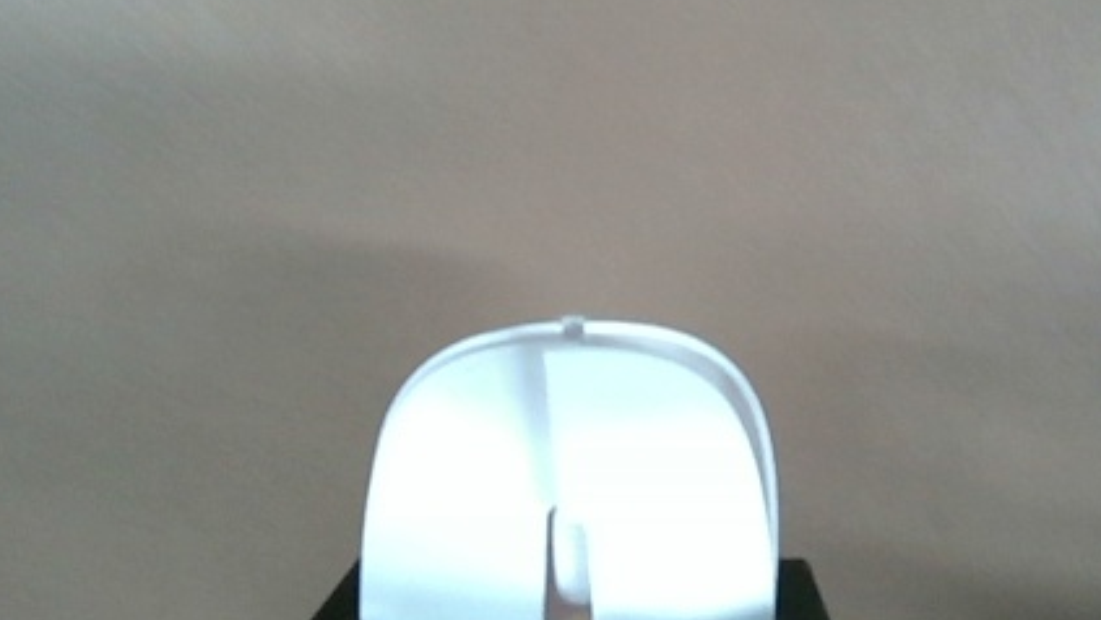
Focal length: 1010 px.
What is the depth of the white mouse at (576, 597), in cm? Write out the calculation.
Actual span ≈ 5.3 cm
Endpoints: (360, 597), (771, 597)
Apparent span = 771 − 360 = 411 px
Distance = focal length × actual span / apparent span = 1010 × 5.3 / 411 = 13.0 cm
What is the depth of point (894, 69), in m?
0.23
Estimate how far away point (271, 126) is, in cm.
23.0
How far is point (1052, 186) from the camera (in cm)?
23.3
